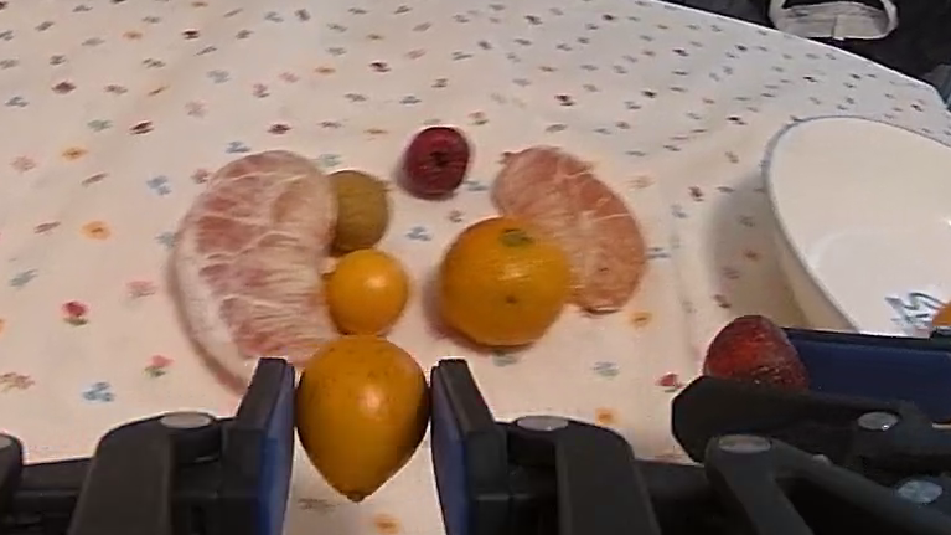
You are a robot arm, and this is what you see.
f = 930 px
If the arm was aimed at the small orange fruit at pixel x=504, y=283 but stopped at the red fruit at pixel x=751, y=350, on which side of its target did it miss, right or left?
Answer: Right
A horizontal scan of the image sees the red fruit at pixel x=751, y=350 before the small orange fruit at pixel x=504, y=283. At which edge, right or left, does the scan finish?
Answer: Left
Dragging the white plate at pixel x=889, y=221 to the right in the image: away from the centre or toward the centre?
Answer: Away from the centre
